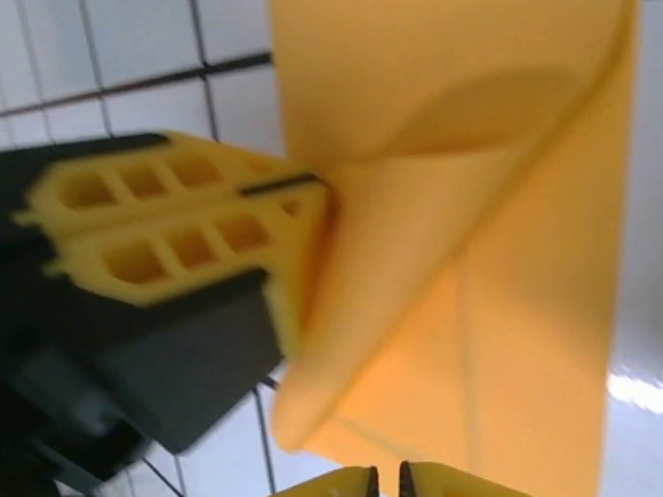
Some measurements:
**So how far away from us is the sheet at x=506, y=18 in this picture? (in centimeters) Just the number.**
10.5

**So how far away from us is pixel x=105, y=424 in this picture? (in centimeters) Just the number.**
13.1

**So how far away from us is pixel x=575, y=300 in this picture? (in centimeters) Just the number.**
10.6

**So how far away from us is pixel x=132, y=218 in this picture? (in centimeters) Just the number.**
12.9

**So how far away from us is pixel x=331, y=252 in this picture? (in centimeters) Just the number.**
14.7

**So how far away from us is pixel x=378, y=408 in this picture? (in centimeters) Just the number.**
16.3

